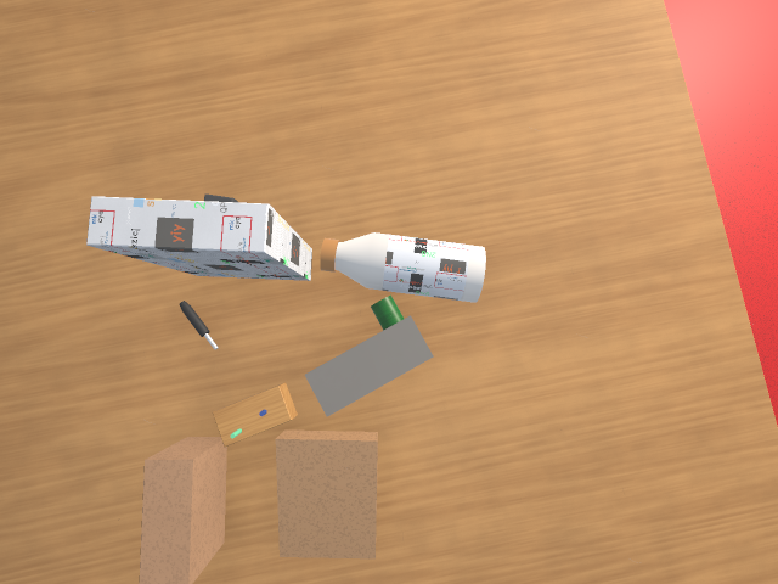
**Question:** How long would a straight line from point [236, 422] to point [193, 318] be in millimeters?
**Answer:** 107

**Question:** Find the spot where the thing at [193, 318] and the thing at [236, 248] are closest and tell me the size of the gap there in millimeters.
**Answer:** 26

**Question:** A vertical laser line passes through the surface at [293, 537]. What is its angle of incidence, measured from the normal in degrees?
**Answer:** 16

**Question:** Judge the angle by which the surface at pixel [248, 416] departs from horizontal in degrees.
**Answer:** 0

